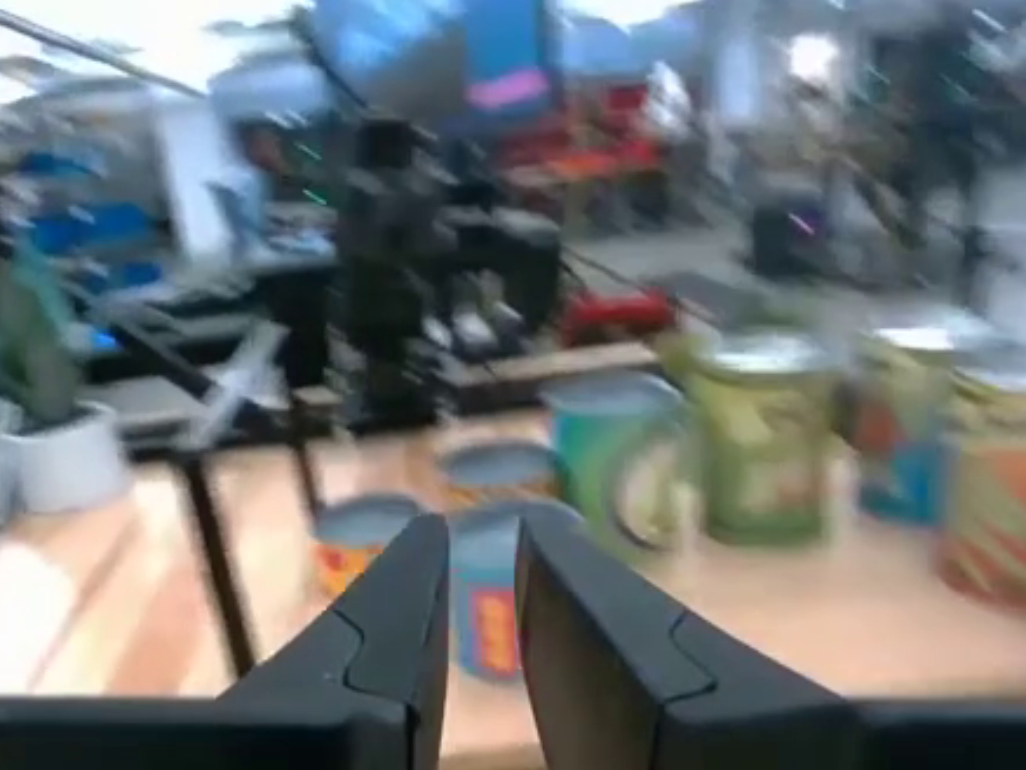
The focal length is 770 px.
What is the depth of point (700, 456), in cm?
41.2
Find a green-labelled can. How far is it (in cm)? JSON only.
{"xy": [764, 376], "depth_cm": 36.6}
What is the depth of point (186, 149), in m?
3.17
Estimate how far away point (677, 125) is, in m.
3.18
